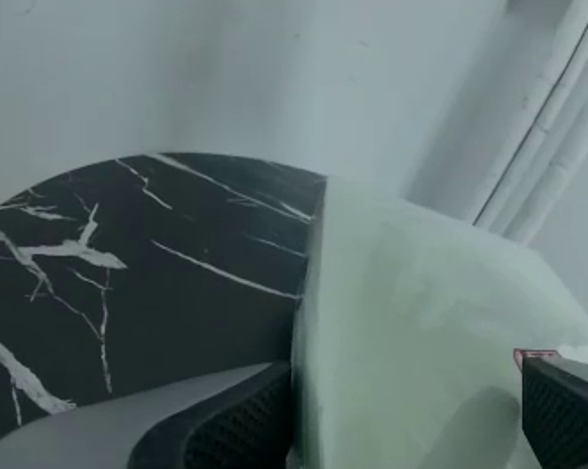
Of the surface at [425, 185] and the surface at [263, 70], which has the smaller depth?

the surface at [263, 70]

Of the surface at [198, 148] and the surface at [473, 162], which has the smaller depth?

the surface at [198, 148]

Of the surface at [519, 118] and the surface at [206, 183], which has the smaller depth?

the surface at [206, 183]

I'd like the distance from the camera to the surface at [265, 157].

19.9 inches

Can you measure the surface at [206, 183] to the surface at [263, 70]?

8.0 inches

